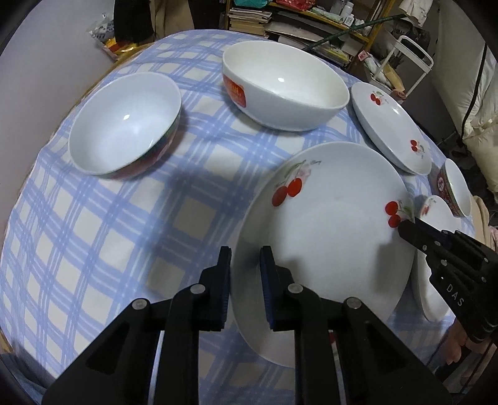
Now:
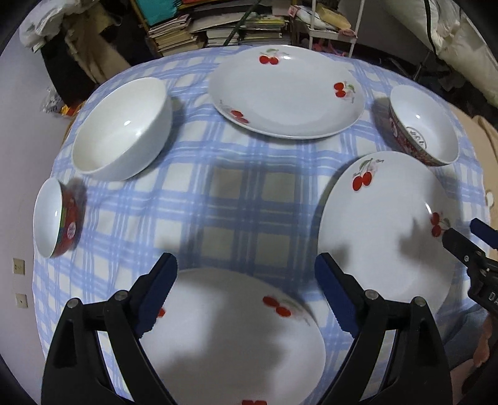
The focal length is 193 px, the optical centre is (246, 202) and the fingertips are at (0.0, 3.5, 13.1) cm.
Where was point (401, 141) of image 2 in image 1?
[444, 194]
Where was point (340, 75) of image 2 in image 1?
[415, 135]
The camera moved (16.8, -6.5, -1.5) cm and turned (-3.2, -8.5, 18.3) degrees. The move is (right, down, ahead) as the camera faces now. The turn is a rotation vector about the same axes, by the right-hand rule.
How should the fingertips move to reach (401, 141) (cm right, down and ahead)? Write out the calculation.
Match in image 1: (444, 194)
Lens distortion: too large to triangulate
Estimated depth ≈ 15.5 cm
Right of the camera ≈ 17.4 cm
Down from the camera ≈ -6.9 cm
From the fingertips = (right, down, depth) − fingertips = (17.4, -6.9, 15.5) − (0.0, 3.5, 13.1) = (17.4, -10.4, 2.4) cm
Between the fingers? no
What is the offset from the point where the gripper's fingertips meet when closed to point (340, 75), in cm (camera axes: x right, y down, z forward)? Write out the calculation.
Match in image 1: (415, 135)
Lens distortion: too large to triangulate
Estimated depth ≈ 20.3 cm
Right of the camera ≈ 13.1 cm
Down from the camera ≈ -17.9 cm
From the fingertips = (right, down, depth) − fingertips = (13.1, -17.9, 20.3) − (0.0, 3.5, 13.1) = (13.1, -21.4, 7.2) cm
Between the fingers? no
